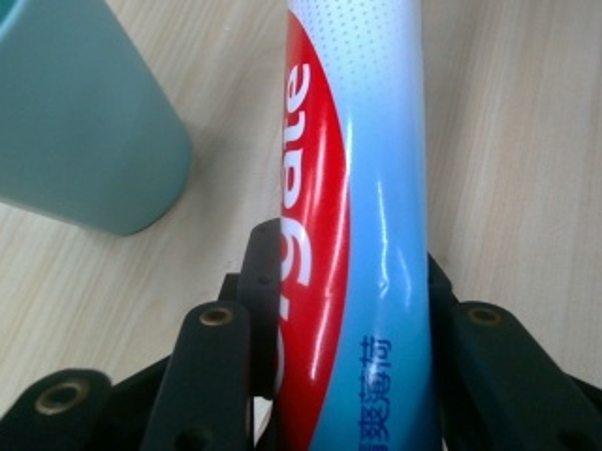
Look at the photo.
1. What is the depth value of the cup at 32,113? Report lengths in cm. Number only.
10.5
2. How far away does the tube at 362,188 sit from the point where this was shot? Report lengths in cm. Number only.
7.4
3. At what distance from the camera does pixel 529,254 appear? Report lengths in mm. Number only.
153
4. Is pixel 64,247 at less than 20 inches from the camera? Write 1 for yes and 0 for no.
1
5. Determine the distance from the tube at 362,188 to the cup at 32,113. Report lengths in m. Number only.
0.091
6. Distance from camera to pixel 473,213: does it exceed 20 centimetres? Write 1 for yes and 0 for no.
0
